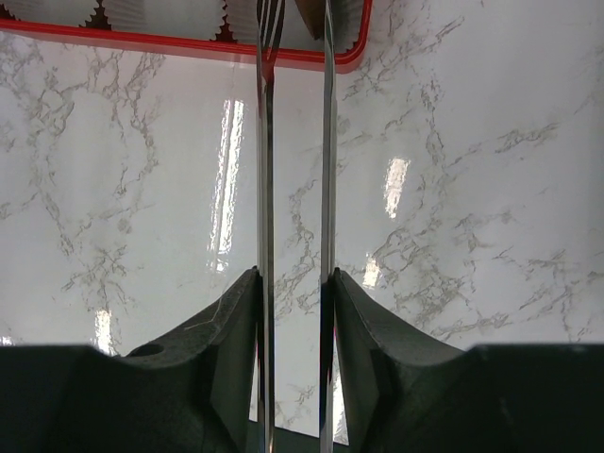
The gripper's remaining advance to be level with the red box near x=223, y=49 is 12.2 cm.
The paper cup near x=198, y=19 sits 19.5 cm from the gripper's fingertips.
To be in line with the red box, the fingertips should slide 3.9 cm to the left.
